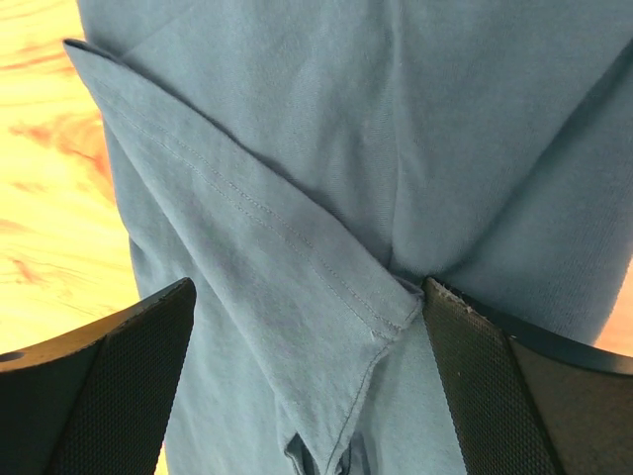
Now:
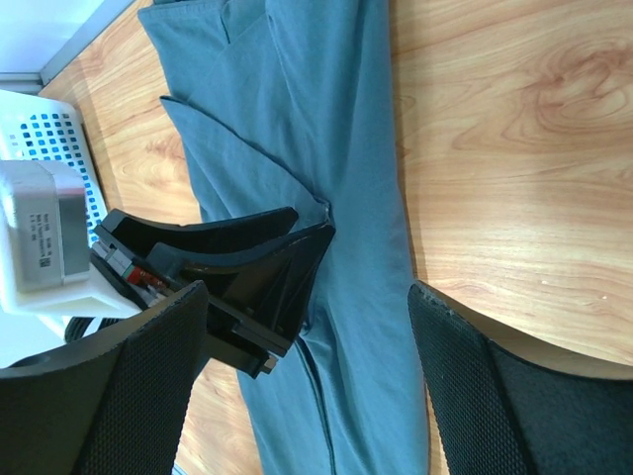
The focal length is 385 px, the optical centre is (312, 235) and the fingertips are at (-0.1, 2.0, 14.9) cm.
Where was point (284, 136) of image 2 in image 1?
[346, 160]
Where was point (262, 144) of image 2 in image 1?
[290, 166]
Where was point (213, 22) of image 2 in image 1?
out of view
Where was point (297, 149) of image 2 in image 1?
[367, 189]
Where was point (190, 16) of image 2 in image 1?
out of view
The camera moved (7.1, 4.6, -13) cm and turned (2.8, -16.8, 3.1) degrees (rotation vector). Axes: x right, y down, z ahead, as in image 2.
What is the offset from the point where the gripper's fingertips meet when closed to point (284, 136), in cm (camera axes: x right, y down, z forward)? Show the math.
Match in image 1: (346, 160)
Lens distortion: small
Without the rotation = (346, 160) rotated by (-2.8, 16.8, -3.1) degrees = (461, 170)
Disparity in x = 461 − 284 = 177 px
Pixels from centre = 461 − 312 = 149 px
Depth = (focal length × move right − pixels from centre × move ahead) ÷ disparity = (385 × 7.1 − 149 × (-13)) ÷ 177 = (2733.5 − (-1937)) ÷ 177 = 4670.5 ÷ 177 = 26.4 cm
Right of the camera = (x − centre x) × depth ÷ focal length = (284 − 312) × 26.4 ÷ 385 = -1.9 cm
Down from the camera = (y − centre y) × depth ÷ focal length = (136 − 235) × 26.4 ÷ 385 = -6.8 cm
From the fingertips = (right, down, depth) − fingertips = (-1.9, -6.8, 26.4) − (-0.1, 2.0, 14.9) = (-1.8, -8.8, 11.5) cm
Would the fingertips close on that exact spot? no
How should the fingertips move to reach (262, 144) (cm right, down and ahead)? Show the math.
Match in image 1: (290, 166)
Lens distortion: small
Without the rotation = (290, 166) rotated by (-2.8, 16.8, -3.1) degrees = (401, 182)
Disparity in x = 401 − 262 = 139 px
Pixels from centre = 401 − 312 = 89 px
Depth = (focal length × move right − pixels from centre × move ahead) ÷ disparity = (385 × 7.1 − 89 × (-13)) ÷ 139 = (2733.5 − (-1157)) ÷ 139 = 3890.5 ÷ 139 = 28.0 cm
Right of the camera = (x − centre x) × depth ÷ focal length = (262 − 312) × 28.0 ÷ 385 = -3.6 cm
Down from the camera = (y − centre y) × depth ÷ focal length = (144 − 235) × 28.0 ÷ 385 = -6.6 cm
From the fingertips = (right, down, depth) − fingertips = (-3.6, -6.6, 28.0) − (-0.1, 2.0, 14.9) = (-3.5, -8.6, 13.1) cm
Would the fingertips close on that exact spot? no
